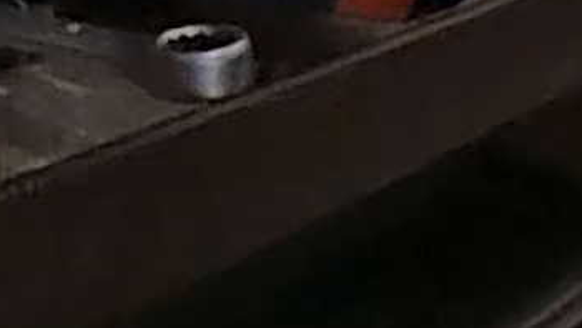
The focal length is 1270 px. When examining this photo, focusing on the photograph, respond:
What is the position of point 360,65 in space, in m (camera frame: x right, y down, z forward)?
(0.010, -0.014, 0.183)

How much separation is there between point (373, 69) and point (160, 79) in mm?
36

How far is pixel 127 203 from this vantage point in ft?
0.509

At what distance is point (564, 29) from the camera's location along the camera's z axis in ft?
0.774

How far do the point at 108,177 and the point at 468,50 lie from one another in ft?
0.260

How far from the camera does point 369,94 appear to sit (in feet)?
0.617

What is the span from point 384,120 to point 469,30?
2.3 centimetres

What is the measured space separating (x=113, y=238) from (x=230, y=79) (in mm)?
25

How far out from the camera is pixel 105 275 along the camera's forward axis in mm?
158

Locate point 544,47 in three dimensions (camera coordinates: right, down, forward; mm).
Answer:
(46, -21, 232)

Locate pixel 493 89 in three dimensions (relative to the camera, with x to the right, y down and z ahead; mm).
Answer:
(35, -13, 224)

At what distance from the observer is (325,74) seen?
177 mm

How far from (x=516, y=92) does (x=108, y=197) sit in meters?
0.103

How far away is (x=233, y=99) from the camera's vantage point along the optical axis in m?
0.164

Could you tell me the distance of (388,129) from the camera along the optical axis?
197 millimetres

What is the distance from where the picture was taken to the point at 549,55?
0.774 feet

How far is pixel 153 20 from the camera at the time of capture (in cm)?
21.5
